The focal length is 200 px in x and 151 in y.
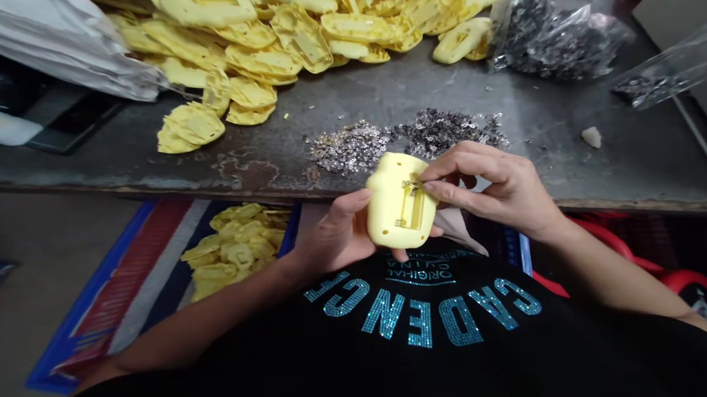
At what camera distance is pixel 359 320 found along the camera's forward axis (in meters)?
0.14

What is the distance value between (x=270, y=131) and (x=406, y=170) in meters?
0.32

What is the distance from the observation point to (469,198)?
0.485 ft

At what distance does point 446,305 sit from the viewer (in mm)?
147

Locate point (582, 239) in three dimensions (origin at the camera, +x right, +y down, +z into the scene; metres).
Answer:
(0.197, 0.049, 0.134)

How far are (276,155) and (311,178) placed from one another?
0.09 metres

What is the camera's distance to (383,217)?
6.48 inches

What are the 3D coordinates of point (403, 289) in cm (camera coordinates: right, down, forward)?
(4.1, 9.9, 16.5)

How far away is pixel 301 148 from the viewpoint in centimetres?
37.1

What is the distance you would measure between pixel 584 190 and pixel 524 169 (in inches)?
9.35

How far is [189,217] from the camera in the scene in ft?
3.14

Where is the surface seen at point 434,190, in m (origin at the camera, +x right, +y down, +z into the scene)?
(0.068, -0.009, 0.162)

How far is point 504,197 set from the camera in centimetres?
13.2

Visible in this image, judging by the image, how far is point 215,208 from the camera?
0.99 meters

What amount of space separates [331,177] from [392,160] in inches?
6.59

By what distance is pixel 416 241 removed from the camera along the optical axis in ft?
0.54
